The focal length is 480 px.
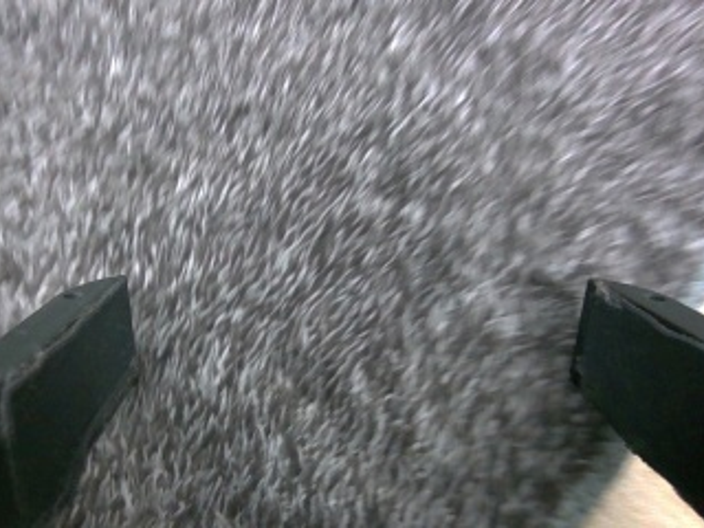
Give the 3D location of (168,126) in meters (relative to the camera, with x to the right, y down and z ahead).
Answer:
(-0.045, -0.034, 0.113)

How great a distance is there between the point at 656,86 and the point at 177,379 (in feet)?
0.438

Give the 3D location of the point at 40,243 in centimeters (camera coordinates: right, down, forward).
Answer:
(-6.6, -0.4, 9.6)

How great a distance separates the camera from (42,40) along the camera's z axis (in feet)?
0.418

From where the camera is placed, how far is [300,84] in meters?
0.122

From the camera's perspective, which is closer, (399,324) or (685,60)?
(399,324)

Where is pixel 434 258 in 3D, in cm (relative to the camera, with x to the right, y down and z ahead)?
(1.7, -0.1, 10.0)

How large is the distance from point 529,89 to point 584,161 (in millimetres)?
25

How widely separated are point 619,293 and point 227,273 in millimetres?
71

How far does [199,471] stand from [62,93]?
10.0 cm

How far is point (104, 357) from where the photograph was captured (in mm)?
75

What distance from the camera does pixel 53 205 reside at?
0.329ft

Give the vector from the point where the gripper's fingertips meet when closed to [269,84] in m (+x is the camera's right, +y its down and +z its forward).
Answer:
(-0.020, -0.053, 0.009)

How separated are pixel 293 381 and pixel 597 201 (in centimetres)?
7.5

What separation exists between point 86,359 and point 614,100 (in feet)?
0.428

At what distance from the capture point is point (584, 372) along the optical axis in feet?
0.298

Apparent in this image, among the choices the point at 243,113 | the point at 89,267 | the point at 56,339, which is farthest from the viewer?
the point at 243,113

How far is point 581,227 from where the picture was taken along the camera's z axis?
105 millimetres

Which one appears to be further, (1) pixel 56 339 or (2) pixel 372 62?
(2) pixel 372 62

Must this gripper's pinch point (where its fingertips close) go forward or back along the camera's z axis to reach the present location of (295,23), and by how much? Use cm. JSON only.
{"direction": "forward", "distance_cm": 2.1}

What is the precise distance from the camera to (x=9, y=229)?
9.6 centimetres

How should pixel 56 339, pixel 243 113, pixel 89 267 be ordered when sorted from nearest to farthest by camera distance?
pixel 56 339, pixel 89 267, pixel 243 113

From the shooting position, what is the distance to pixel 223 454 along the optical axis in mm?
98

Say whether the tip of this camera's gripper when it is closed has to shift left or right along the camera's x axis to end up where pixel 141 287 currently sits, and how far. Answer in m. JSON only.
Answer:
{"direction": "left", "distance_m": 0.041}

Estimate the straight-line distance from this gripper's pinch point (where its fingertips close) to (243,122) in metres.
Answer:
0.048

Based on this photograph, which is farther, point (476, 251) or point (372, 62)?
point (372, 62)

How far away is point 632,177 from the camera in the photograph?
111 millimetres
